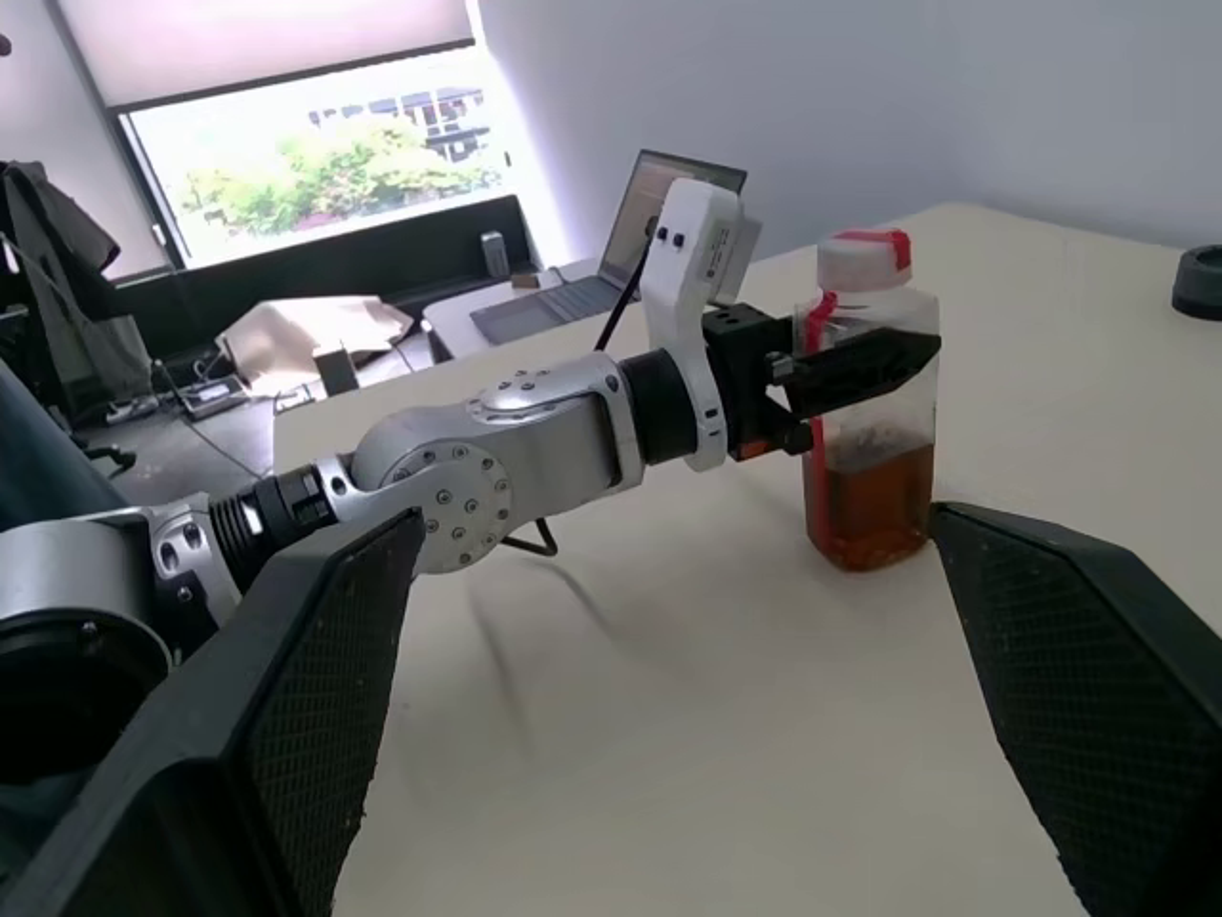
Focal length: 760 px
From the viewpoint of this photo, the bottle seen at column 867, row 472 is 13.9 inches away.
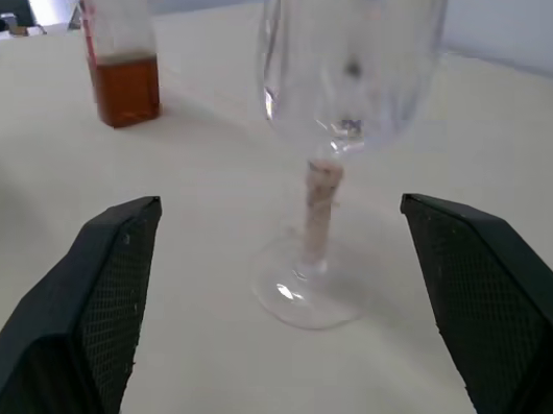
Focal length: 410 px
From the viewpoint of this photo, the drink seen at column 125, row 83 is 14.9 inches away.
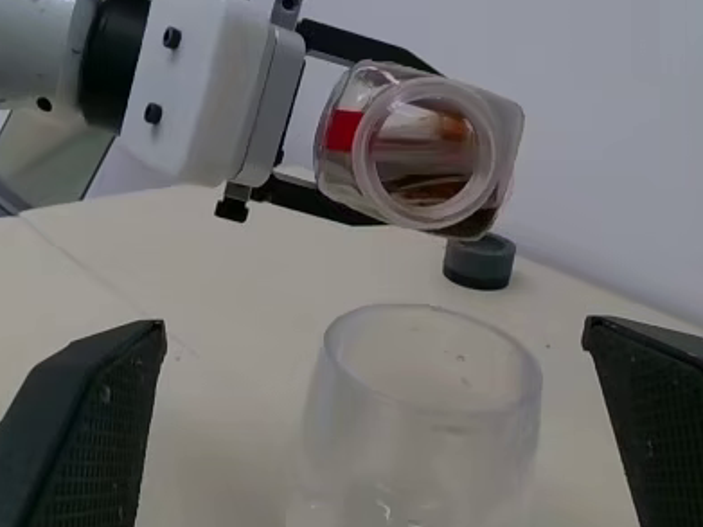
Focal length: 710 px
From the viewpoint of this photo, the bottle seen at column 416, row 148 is 7.7 inches away.
